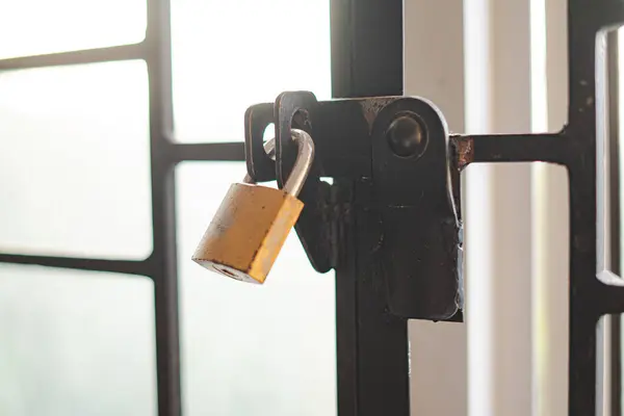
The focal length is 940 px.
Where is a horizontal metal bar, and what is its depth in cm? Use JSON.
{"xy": [510, 149], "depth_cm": 36.0}
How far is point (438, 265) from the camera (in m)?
0.358
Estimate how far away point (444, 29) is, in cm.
46.7
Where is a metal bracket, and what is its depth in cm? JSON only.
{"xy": [391, 198], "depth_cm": 36.5}
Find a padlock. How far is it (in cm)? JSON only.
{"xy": [255, 221], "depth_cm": 32.0}
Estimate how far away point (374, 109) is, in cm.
36.7
